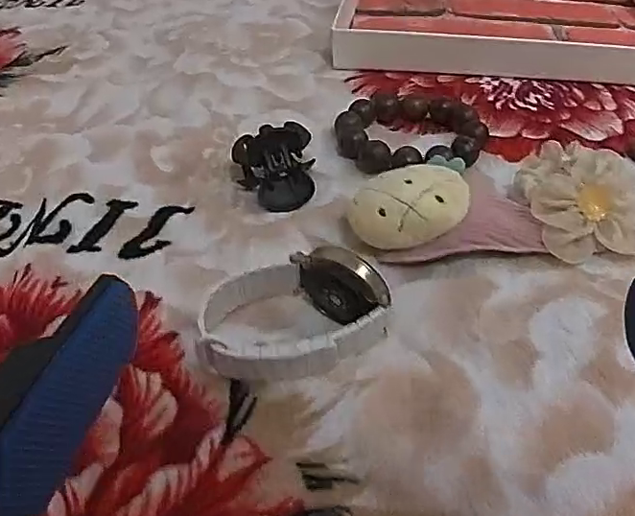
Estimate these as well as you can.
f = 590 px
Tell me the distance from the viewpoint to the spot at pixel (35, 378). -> About 8.4 centimeters.
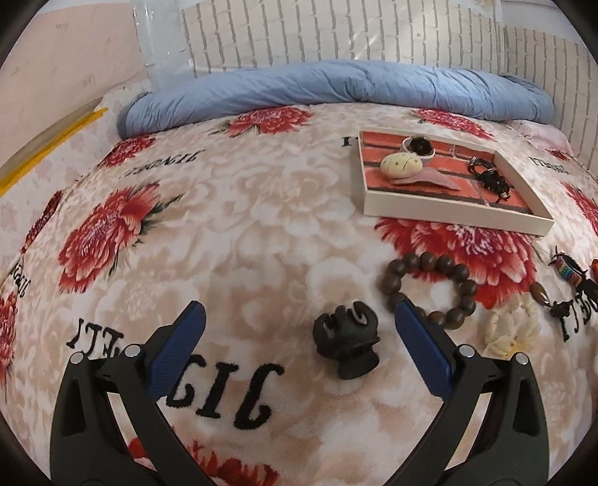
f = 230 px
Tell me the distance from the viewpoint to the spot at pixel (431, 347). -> About 7.0 centimeters.
